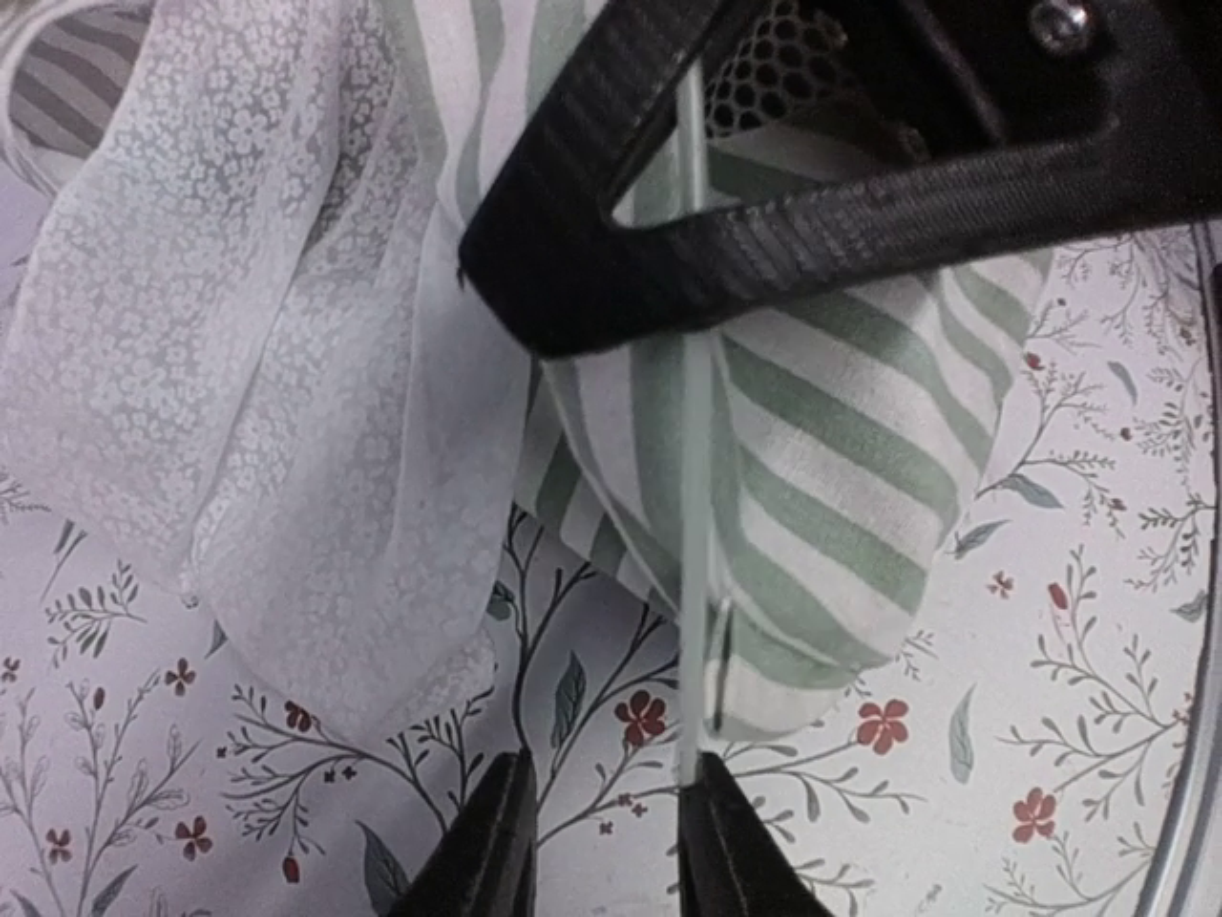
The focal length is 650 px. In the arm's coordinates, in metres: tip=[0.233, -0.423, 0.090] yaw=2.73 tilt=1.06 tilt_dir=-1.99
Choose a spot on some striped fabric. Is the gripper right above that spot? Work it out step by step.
Striped fabric: pixel (860, 396)
Where the gripper would land: (604, 811)
Offset right in the picture ≈ 0.032 m
Offset up in the picture ≈ 0.041 m
Picture right, in the arm's axes = (cos(yaw), sin(yaw)) = (cos(2.73), sin(2.73)) = (-0.916, 0.400)
Picture up, in the arm's axes = (-sin(yaw), cos(yaw)) = (-0.400, -0.916)
Move = offset right · picture right + offset up · picture up = 0.032 · (-0.916, 0.400) + 0.041 · (-0.400, -0.916) = (-0.046, -0.025) m
Goal = tip + move = (0.233, -0.423) + (-0.046, -0.025) = (0.187, -0.448) m
Distance to move = √((-0.046)² + (-0.025)²) = 0.052 m
Lined up (within 0.02 m)? 0.052 ≥ 0.02, so no
